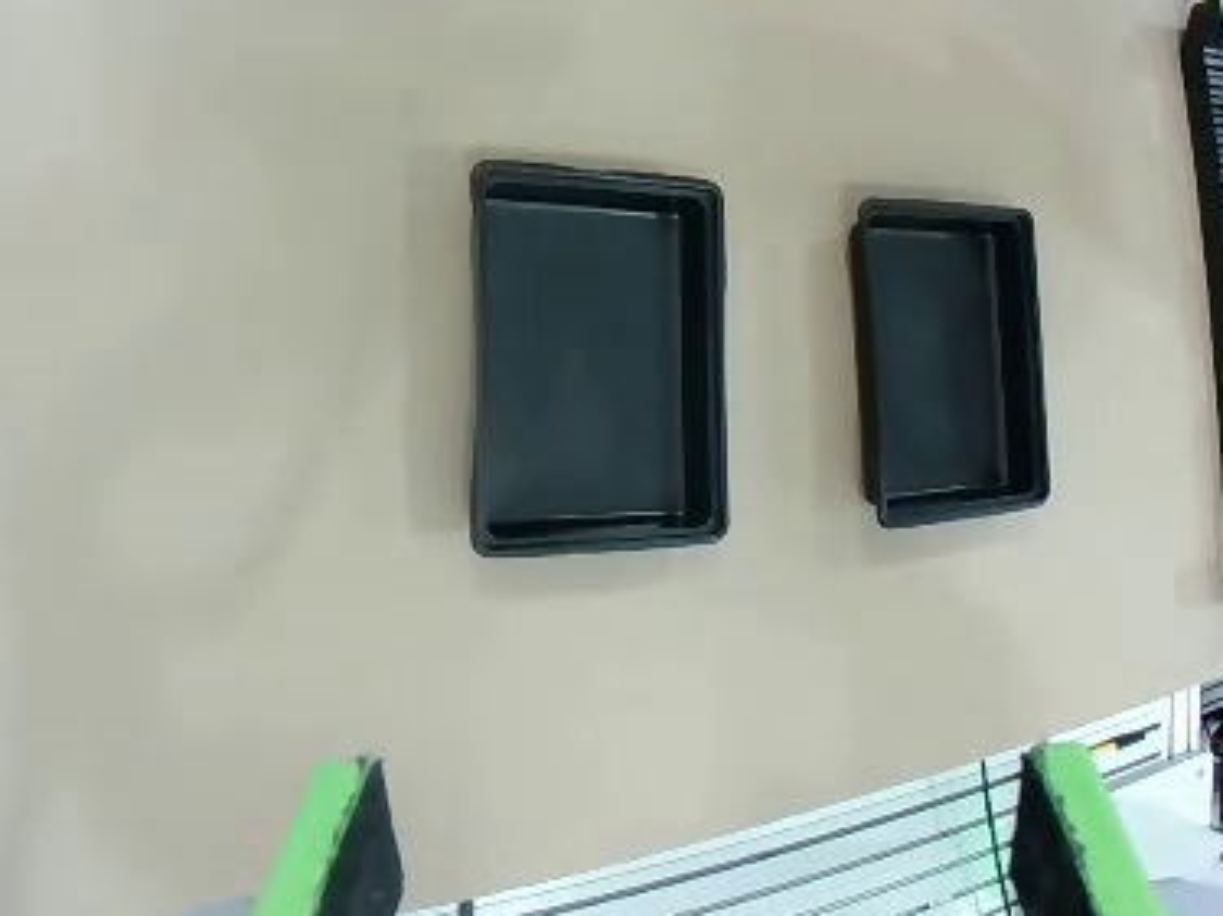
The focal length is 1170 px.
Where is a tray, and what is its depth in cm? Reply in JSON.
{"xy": [598, 268], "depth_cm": 60.9}
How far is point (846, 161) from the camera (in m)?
0.686
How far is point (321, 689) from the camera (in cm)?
53.7
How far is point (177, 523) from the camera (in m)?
0.506
